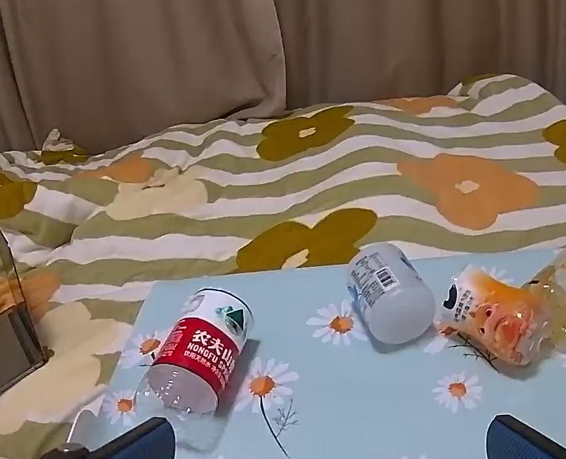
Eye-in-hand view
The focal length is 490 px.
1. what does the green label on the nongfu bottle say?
the nongfu bottle's label is actually mostly red, not green, and it has the brand name in white chinese characters and english letters.
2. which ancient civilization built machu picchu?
the inca
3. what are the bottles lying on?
they're on a light blue surface printed with white daisies.
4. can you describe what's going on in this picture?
a few plastic bottles are lying on a pale blue, flower-printed surface, including one with a red label and one with a peachy orange label. behind them is a bedspread with wavy green and white stripes and big flowers, with brown curtains at the back. dark gripper tips poke in at the bottom edge.
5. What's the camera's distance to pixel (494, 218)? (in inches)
34 inches from the camera.
